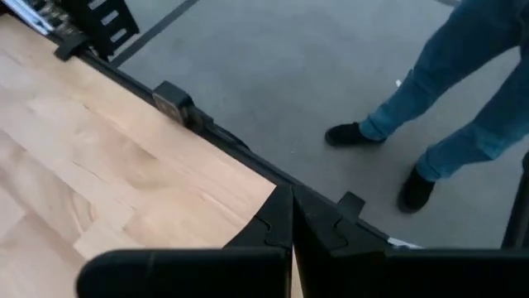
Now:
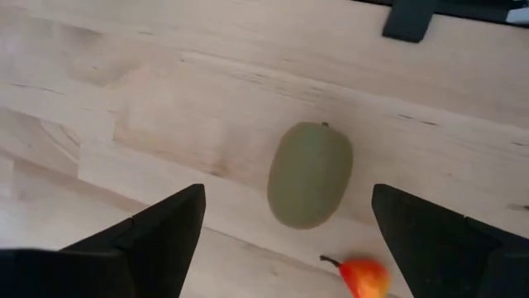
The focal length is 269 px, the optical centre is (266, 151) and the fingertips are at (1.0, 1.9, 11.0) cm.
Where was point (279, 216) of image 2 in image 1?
out of view
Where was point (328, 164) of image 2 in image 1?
out of view
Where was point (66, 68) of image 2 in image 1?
[119, 168]
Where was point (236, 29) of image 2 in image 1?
[239, 192]
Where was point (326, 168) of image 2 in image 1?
out of view
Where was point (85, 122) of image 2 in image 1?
[109, 207]
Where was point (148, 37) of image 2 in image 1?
[185, 174]
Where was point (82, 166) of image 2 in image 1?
[83, 238]
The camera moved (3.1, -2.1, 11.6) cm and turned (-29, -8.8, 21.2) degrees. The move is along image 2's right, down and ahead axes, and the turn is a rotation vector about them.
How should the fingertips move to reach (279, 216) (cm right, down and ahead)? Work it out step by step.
In image 1: out of view, so can't triangulate
Estimated depth ≈ 17.0 cm
Right of the camera = (x − centre x) × depth ÷ focal length = (279 − 266) × 17.0 ÷ 269 = 0.8 cm
Down from the camera = (y − centre y) × depth ÷ focal length = (216 − 151) × 17.0 ÷ 269 = 4.1 cm
Offset = (right, down, depth) − fingertips = (0.8, 4.1, 17.0) − (1.0, 1.9, 11.0) = (-0.2, 2.2, 6.0) cm
Would closing now pinch that exact spot? no
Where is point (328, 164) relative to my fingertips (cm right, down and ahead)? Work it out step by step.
In image 1: out of view, so can't triangulate
Estimated depth ≈ 15.7 cm
Right of the camera = (x − centre x) × depth ÷ focal length = (328 − 266) × 15.7 ÷ 269 = 3.6 cm
Down from the camera = (y − centre y) × depth ÷ focal length = (164 − 151) × 15.7 ÷ 269 = 0.8 cm
Offset = (right, down, depth) − fingertips = (3.6, 0.8, 15.7) − (1.0, 1.9, 11.0) = (2.6, -1.1, 4.7) cm
Would closing now pinch that exact spot? no
